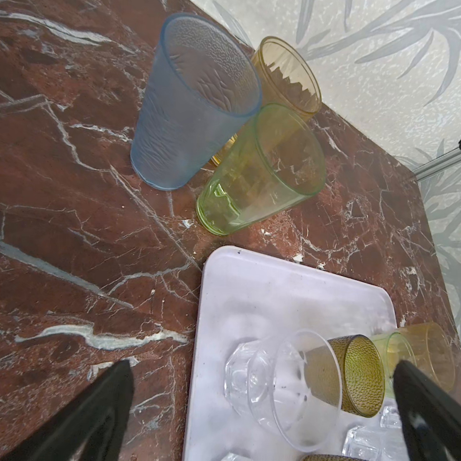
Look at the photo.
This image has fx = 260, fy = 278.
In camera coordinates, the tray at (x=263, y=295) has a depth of 0.325 metres.
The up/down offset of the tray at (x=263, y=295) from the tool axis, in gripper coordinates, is 0.128 metres down.
